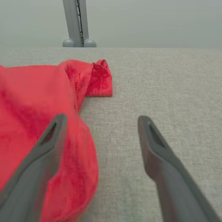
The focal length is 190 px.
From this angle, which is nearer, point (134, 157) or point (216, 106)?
point (134, 157)

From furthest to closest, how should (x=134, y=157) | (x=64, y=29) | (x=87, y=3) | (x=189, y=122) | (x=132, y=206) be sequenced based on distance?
(x=64, y=29), (x=87, y=3), (x=189, y=122), (x=134, y=157), (x=132, y=206)

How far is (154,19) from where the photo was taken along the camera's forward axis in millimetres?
541

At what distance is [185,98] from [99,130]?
108 millimetres

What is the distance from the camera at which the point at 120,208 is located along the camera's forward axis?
140mm

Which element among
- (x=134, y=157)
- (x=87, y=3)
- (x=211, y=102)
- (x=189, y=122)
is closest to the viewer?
(x=134, y=157)

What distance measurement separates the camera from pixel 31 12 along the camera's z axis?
55.5 centimetres

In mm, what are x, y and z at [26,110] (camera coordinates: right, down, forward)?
(-80, -1, 179)

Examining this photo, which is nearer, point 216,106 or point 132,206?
point 132,206

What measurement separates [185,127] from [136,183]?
78mm

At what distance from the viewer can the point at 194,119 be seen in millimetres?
200

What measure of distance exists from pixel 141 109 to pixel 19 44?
23.02 inches

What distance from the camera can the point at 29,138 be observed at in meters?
0.174

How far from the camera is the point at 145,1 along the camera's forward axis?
509mm

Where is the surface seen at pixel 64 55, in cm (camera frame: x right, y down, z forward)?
(-7.4, -8.9, 30.5)

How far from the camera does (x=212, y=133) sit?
188mm

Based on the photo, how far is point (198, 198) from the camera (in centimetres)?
6.6

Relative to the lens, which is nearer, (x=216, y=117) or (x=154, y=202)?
(x=154, y=202)

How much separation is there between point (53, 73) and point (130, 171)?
0.440ft

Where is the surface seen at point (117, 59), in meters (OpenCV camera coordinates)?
(0.009, -0.078, 0.294)

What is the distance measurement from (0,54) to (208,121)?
323 mm

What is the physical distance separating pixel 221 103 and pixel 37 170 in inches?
8.32

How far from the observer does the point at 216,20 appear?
525 mm
